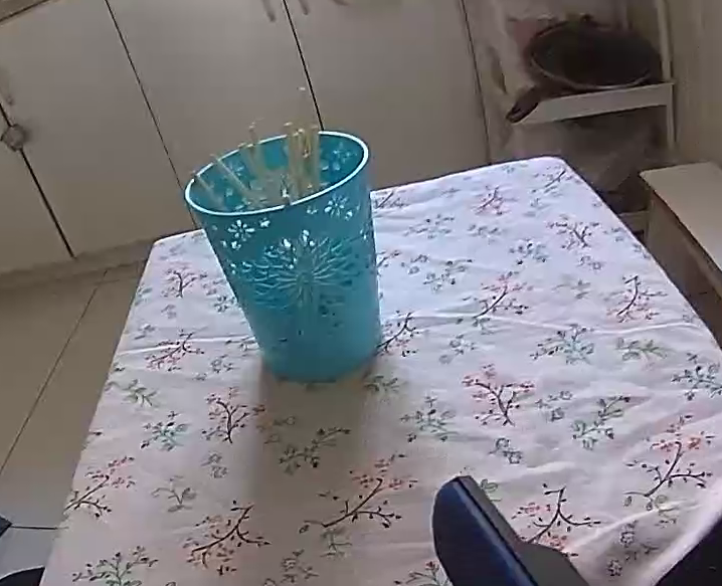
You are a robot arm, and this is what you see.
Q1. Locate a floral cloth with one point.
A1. [487, 388]

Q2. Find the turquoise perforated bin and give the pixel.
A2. [298, 267]

